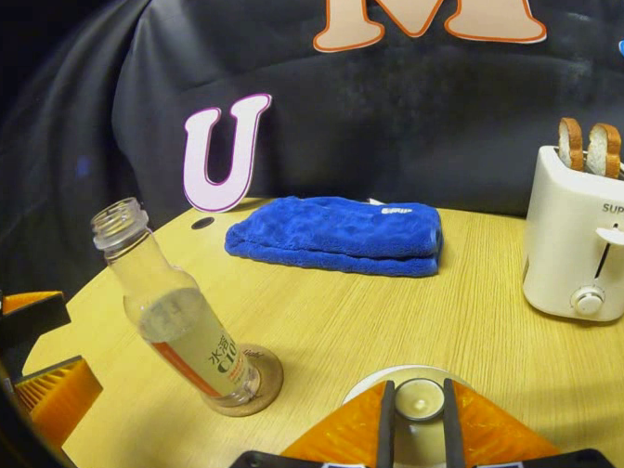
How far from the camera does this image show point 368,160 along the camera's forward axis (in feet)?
1.856

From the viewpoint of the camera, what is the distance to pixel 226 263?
49.3 centimetres

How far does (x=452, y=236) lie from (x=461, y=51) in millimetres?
355

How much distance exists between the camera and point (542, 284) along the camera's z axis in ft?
0.704

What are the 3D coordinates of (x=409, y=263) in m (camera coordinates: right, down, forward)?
(0.120, 0.041, 0.351)

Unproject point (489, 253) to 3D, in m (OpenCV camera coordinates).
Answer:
(0.243, 0.029, 0.355)

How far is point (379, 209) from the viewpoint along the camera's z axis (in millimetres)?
507

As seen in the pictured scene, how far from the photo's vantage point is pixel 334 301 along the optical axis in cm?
34.2

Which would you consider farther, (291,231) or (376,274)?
(291,231)

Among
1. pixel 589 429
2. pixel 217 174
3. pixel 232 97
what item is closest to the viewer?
pixel 589 429

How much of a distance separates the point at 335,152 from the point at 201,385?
0.526 meters

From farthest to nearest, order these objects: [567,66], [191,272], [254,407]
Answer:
[191,272]
[567,66]
[254,407]

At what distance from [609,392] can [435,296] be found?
8.78 inches

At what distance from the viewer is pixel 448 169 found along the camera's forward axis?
1.568ft

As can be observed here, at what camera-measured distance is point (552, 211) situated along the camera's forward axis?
193mm

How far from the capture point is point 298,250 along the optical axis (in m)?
0.443

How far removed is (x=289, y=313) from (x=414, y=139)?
1.284 ft

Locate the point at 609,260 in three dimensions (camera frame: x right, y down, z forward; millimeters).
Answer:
(243, 20, 153)

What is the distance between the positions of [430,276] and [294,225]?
0.247m

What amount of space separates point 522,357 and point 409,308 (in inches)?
5.29

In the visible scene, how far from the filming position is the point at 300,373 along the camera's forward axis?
253 mm

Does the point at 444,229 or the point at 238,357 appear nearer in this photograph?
the point at 238,357
